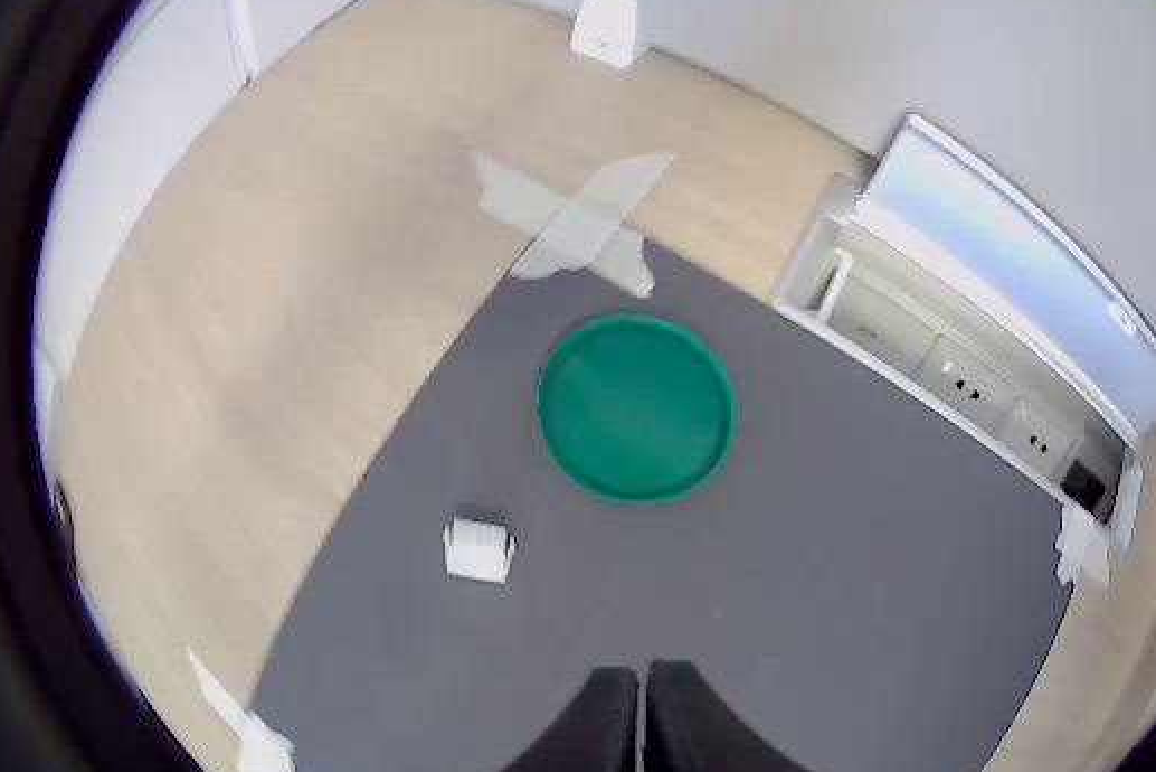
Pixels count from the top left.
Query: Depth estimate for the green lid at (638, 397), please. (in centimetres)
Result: 28.3
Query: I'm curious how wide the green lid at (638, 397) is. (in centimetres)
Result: 8.5
